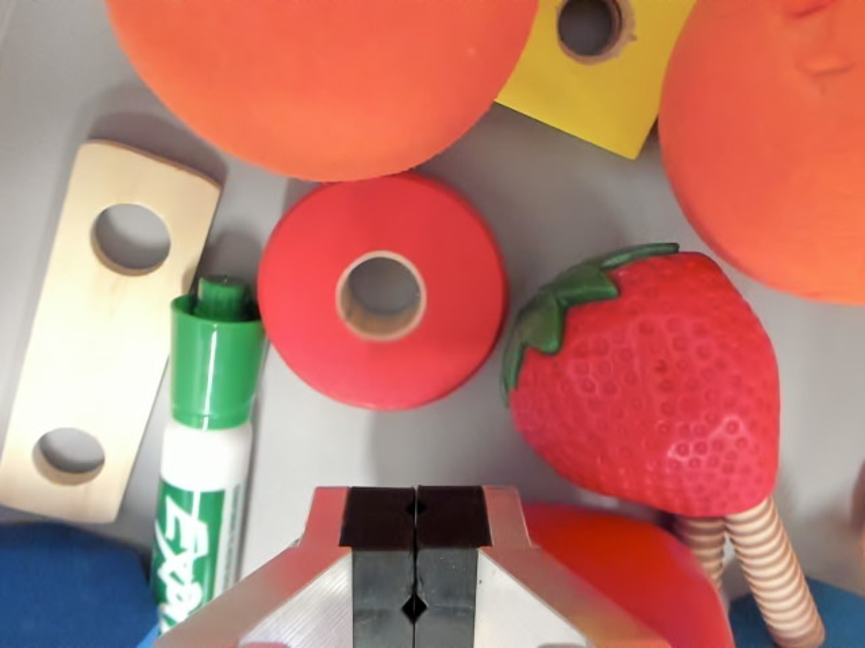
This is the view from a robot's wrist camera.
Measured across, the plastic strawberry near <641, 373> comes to 4 cm.
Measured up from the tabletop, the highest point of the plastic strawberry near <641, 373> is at 4 cm.
